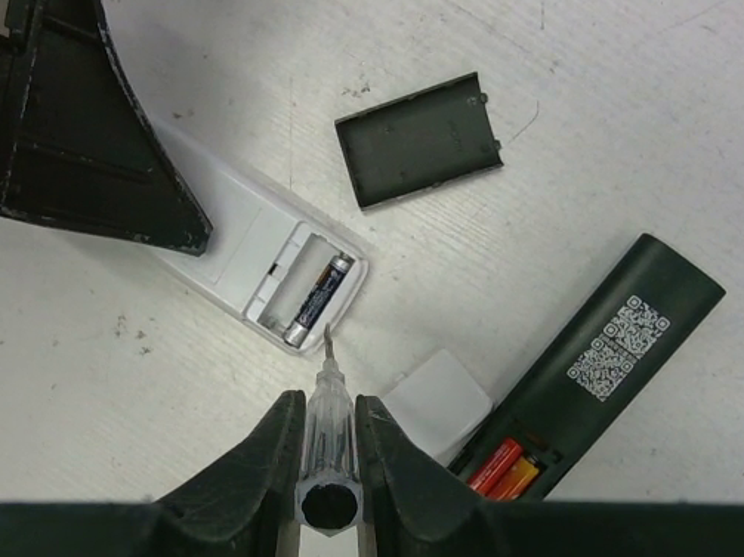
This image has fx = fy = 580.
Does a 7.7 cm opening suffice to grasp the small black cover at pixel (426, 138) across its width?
yes
